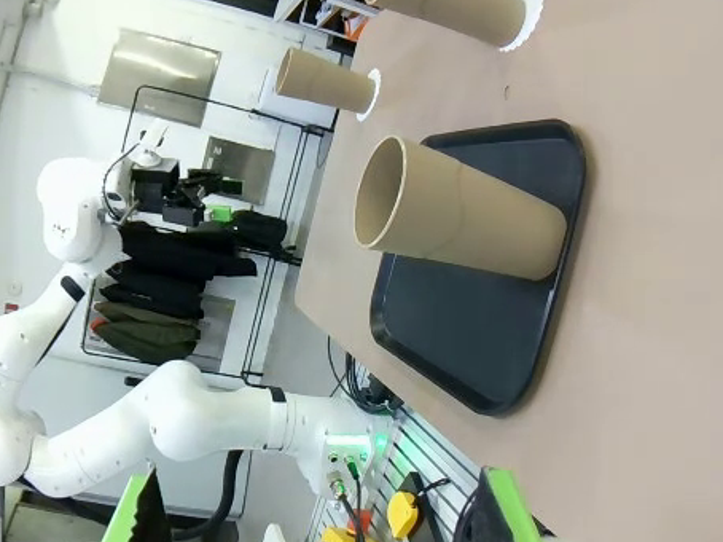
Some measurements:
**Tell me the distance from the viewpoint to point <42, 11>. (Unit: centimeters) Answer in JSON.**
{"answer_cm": 374.0}

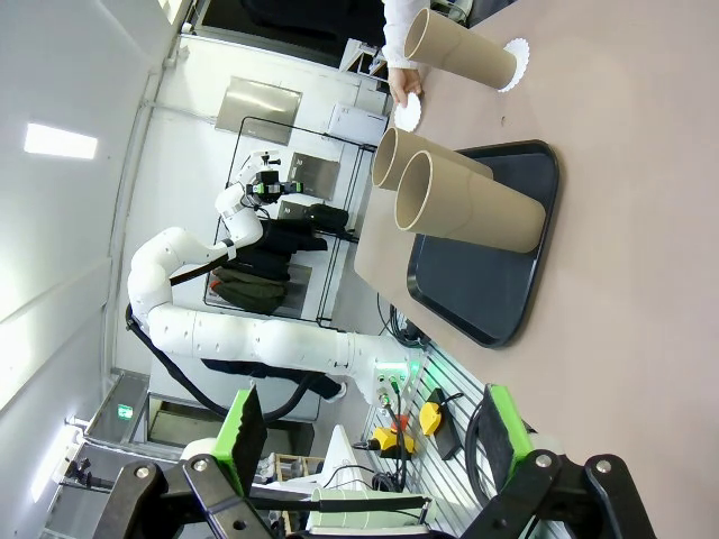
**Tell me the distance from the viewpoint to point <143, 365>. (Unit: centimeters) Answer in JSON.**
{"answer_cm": 426.5}

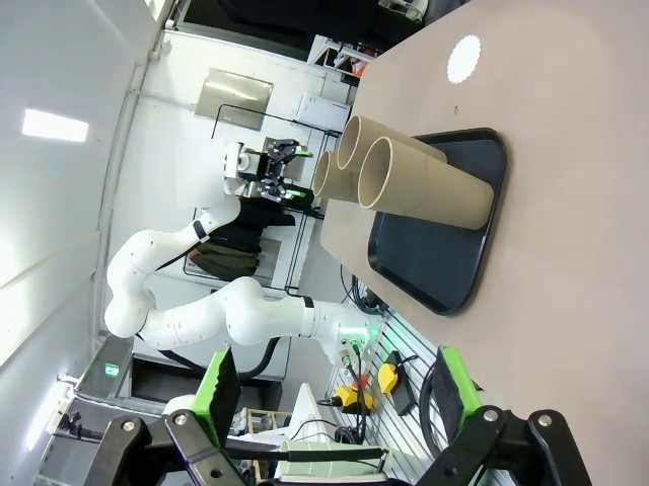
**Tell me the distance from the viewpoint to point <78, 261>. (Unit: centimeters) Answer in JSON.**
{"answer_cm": 335.4}

